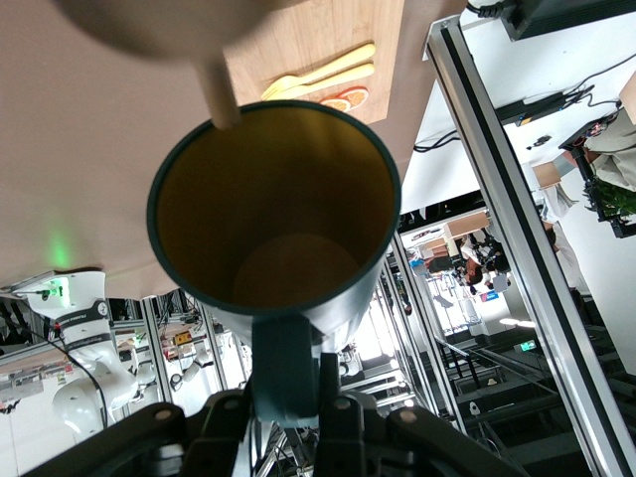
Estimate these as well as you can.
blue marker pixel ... can't see any blue marker
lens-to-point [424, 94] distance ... 692mm
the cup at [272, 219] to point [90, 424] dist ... 1025mm
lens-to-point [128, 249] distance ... 1036mm
